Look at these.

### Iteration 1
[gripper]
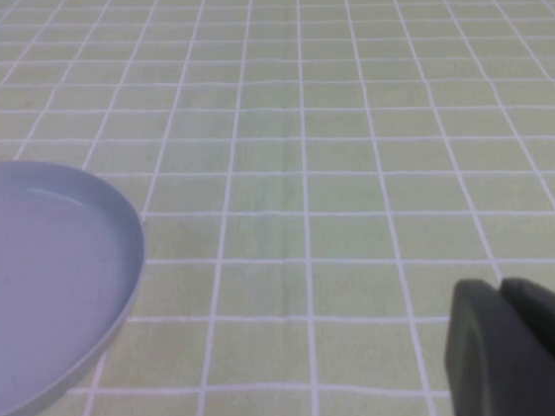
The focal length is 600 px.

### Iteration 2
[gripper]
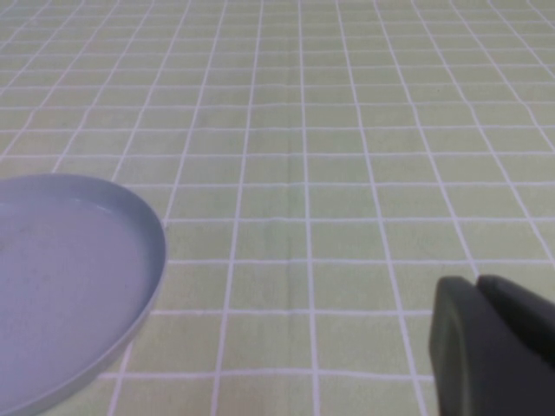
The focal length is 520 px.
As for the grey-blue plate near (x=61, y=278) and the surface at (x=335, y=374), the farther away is the grey-blue plate near (x=61, y=278).
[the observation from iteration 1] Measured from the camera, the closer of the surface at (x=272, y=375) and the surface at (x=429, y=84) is the surface at (x=272, y=375).
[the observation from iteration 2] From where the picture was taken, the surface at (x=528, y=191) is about 15 inches away.
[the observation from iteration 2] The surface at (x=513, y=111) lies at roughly 18 inches from the camera.
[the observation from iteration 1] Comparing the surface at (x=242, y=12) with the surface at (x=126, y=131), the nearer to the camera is the surface at (x=126, y=131).
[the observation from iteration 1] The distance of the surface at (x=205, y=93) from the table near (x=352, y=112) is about 4 inches.
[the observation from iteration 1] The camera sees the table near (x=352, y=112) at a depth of 17 inches.
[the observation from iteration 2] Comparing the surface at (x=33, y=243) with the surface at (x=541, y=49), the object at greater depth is the surface at (x=541, y=49).
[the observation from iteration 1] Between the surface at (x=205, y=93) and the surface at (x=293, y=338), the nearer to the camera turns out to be the surface at (x=293, y=338).
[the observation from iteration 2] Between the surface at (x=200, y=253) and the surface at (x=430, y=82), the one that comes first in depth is the surface at (x=200, y=253).
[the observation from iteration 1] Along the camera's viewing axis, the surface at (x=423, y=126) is 17 inches out.
